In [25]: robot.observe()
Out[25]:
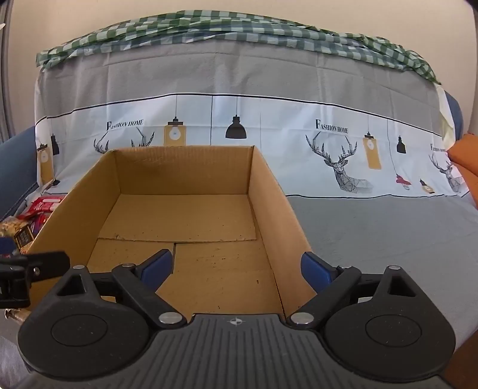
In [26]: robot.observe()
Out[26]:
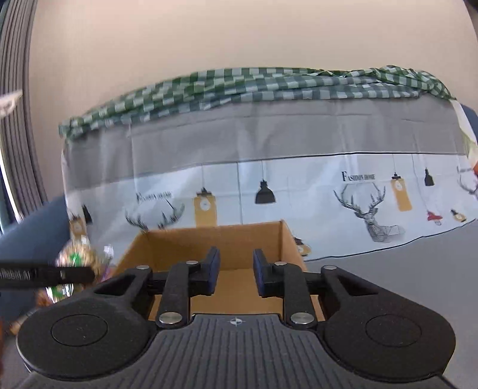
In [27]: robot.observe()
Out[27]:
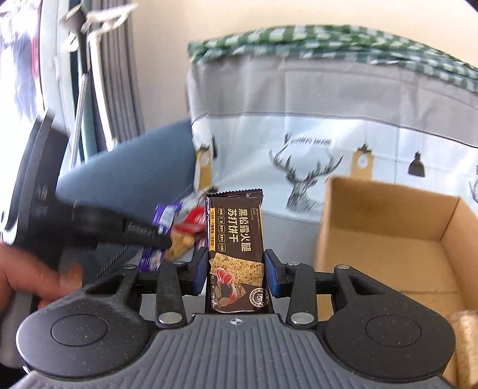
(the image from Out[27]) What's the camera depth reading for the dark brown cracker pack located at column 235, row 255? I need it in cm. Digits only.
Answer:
12.7
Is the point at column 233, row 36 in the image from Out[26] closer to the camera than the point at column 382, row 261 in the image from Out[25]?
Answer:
no
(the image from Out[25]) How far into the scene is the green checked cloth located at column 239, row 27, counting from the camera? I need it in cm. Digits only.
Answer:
49.5
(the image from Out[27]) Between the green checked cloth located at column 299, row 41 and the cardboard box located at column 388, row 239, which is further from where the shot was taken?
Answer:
green checked cloth
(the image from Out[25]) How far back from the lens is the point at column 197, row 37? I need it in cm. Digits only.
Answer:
49.4
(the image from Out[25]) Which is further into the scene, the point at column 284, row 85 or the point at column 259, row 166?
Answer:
point at column 284, row 85
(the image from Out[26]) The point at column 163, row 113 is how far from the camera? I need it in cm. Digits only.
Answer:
58.8
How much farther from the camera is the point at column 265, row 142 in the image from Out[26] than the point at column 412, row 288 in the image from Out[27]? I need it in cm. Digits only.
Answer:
36.8
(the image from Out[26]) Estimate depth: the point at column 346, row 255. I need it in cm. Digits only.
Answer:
47.8
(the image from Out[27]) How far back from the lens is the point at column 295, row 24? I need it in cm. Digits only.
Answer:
55.9
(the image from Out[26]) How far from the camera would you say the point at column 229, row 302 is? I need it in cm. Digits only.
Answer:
35.4
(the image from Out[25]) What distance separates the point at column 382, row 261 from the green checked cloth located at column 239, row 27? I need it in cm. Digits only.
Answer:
67.1
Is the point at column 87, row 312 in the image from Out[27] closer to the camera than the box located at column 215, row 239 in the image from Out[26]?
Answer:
yes
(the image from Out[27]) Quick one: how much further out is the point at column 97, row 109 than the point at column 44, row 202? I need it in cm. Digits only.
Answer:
56.1
